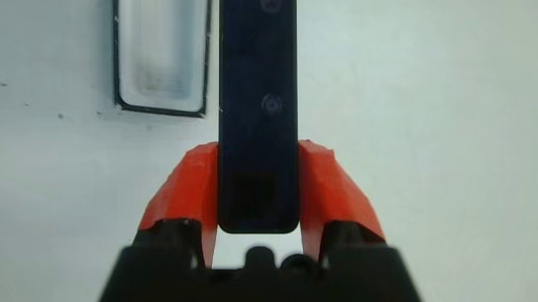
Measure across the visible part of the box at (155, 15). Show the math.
Actual size: about 4.7 cm
Edge pixels: (115, 15), (209, 15)
Size in the image = 209 - 115 = 94 px
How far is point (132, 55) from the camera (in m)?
0.157
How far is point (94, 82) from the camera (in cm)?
17.2
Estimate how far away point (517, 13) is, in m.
0.227
